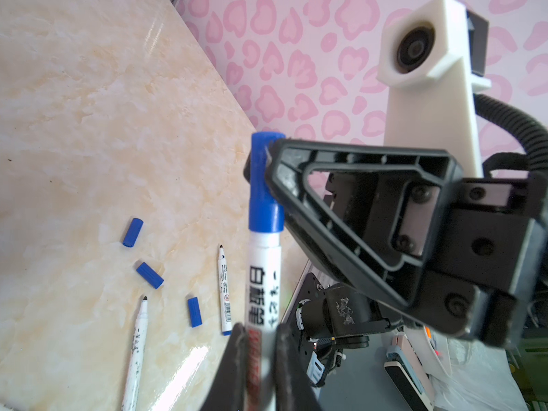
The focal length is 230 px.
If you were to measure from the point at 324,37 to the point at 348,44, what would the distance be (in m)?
0.057

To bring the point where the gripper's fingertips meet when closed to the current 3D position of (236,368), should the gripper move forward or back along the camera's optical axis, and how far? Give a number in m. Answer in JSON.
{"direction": "back", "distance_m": 0.025}

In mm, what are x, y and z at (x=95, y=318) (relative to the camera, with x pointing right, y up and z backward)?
(-191, -112, -232)

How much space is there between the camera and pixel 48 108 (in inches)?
10.84

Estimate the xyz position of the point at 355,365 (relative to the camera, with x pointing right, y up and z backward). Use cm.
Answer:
(17.5, -32.6, -51.4)

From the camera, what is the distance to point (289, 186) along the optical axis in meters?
0.082

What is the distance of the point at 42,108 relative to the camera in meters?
0.271

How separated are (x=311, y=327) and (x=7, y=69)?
55.0 centimetres

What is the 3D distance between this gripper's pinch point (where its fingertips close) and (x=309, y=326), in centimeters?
35.8

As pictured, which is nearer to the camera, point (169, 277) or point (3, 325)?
point (3, 325)

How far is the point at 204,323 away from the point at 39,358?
170 millimetres

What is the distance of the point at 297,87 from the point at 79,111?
469 mm

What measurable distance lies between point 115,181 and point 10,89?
148mm

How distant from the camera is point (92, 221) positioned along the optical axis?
0.264 metres

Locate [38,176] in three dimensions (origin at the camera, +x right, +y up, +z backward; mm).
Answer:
(-267, 31, -242)

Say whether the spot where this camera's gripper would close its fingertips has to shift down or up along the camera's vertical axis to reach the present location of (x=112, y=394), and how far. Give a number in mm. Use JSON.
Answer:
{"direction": "down", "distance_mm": 127}

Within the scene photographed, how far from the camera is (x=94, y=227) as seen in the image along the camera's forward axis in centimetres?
26.3

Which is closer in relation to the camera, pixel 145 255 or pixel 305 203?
pixel 305 203

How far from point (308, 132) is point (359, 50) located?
199 millimetres

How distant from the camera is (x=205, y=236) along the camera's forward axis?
372 mm

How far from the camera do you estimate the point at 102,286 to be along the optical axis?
248mm

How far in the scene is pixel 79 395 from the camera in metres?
0.203

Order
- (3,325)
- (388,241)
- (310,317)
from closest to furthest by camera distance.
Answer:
(388,241), (3,325), (310,317)

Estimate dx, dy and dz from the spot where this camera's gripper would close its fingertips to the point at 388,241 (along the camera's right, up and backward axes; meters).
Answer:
(0.056, 0.036, -0.009)

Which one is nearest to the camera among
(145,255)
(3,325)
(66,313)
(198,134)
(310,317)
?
(3,325)

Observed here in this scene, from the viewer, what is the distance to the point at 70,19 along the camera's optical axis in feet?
1.136

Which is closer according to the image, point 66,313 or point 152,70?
point 66,313
